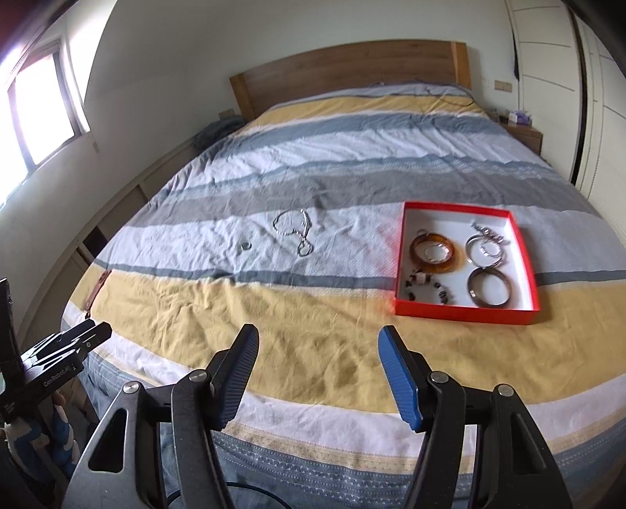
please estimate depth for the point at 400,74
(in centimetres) It's about 122.8 centimetres away.
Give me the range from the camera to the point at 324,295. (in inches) 13.6 inches, roughly.
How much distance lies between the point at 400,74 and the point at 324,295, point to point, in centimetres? About 175.1 centimetres, straight-line.
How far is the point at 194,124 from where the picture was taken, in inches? Its depth is about 66.4 inches.
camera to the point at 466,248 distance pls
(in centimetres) About 33.4 centimetres.
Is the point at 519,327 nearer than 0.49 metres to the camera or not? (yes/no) yes
